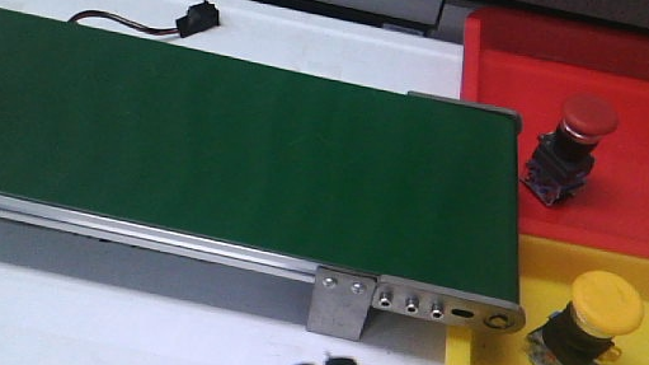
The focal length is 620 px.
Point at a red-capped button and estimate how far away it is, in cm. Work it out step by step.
Position in the image: (589, 115)
Opposite edges: (563, 115), (616, 115)
Apparent span = 616 - 563 = 53 px
Actual span ~ 3.5 cm
Distance from the camera = focal length * actual span / apparent span = 620 * 3.5 / 53 = 40.9 cm
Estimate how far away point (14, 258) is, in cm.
39.7
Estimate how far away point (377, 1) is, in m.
0.572
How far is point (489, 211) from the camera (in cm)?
36.8
